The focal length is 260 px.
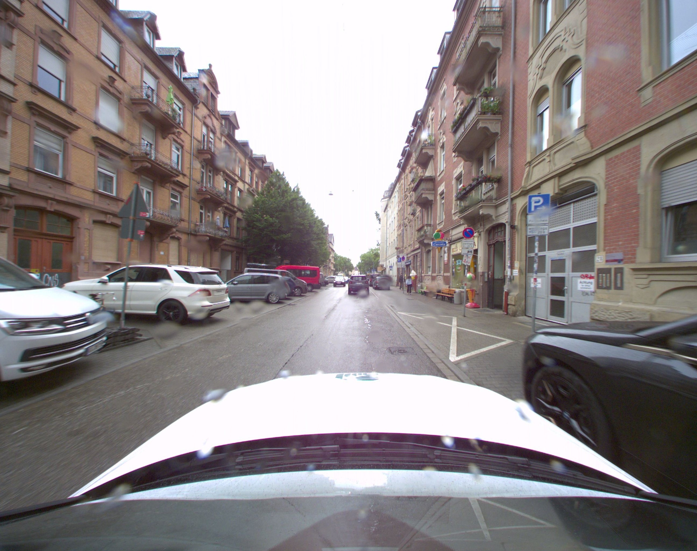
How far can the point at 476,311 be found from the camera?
1044cm

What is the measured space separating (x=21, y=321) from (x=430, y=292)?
17842 millimetres

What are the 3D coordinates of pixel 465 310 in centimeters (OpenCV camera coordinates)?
(471, 153, 1100)

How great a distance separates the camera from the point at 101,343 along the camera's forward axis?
165 inches

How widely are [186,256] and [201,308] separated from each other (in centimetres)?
1694

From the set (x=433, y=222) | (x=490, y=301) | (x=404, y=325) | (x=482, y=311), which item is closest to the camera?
(x=404, y=325)

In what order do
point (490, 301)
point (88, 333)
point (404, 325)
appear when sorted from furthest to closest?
point (490, 301), point (404, 325), point (88, 333)

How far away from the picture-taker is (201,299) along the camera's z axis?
304 inches

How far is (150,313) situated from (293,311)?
5089 millimetres

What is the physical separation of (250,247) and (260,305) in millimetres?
21132

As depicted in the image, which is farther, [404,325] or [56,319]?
[404,325]

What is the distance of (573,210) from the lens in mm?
7311

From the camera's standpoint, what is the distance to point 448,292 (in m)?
16.1

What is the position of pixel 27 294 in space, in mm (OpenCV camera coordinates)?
(-4433, 275, 3553)

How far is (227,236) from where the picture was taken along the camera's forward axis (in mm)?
28198

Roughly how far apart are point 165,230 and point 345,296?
13607 mm

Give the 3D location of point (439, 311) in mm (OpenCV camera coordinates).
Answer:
(3631, 1542, 10948)

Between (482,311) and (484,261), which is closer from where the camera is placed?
(482,311)

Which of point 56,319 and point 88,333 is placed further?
point 88,333

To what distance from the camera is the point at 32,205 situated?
1133 centimetres

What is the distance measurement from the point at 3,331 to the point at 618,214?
10601 mm

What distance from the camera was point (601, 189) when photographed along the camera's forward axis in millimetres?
6188

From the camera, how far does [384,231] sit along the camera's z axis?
57.8 metres
